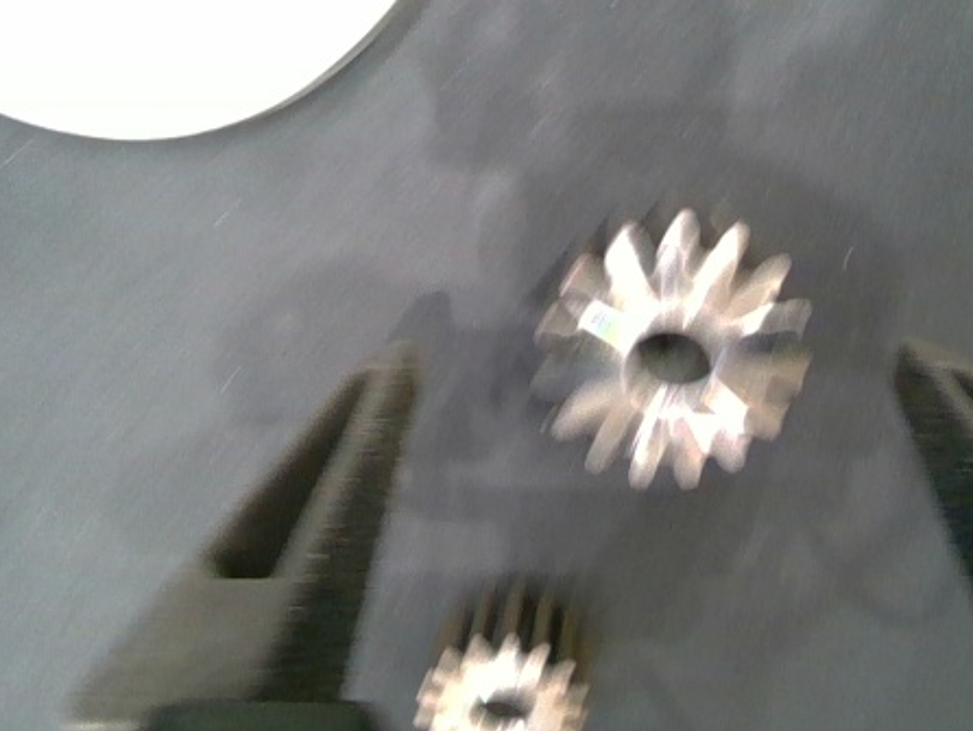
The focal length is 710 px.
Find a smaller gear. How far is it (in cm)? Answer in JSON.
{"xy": [500, 699], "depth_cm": 17.5}
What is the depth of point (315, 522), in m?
0.082
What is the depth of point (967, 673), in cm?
19.8
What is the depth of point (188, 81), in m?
0.135
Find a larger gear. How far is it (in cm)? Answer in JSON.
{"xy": [664, 319], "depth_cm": 13.9}
